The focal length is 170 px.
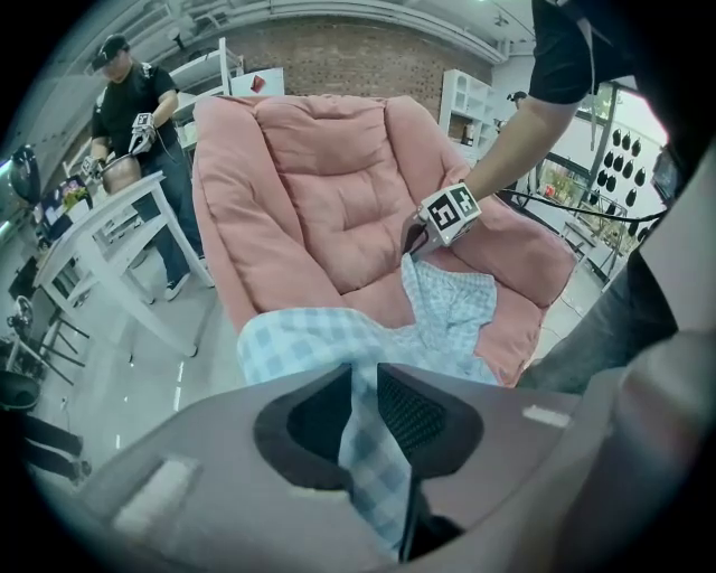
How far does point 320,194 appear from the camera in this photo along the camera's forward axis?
1.199 ft

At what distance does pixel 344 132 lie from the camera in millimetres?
346

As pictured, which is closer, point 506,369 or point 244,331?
point 244,331

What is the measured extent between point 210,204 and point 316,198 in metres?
0.234

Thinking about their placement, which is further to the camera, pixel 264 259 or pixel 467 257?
pixel 467 257

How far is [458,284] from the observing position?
0.394m

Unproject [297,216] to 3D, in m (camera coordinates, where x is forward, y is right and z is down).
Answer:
(0.324, -0.134, -0.131)

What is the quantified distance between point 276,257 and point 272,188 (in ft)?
0.541

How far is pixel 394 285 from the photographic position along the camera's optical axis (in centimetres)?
43.9

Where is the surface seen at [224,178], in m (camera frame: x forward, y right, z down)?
(0.174, -0.190, -0.140)

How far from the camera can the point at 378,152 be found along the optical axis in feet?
1.398

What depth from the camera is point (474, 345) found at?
0.988 ft

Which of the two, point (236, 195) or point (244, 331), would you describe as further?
point (236, 195)

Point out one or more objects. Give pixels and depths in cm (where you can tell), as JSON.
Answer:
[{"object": "checked cloth", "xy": [303, 341], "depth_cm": 11.5}, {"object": "white table", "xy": [100, 224]}]

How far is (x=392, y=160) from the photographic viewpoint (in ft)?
1.491

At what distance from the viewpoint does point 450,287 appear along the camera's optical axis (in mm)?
395

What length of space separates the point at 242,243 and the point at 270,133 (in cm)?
30.8

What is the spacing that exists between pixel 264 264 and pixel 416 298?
321mm
